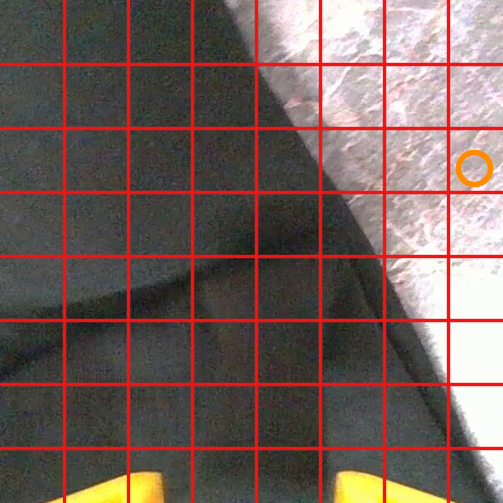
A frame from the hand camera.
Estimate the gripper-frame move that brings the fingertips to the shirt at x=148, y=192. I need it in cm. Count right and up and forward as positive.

[-2.3, +4.0, +5.2]

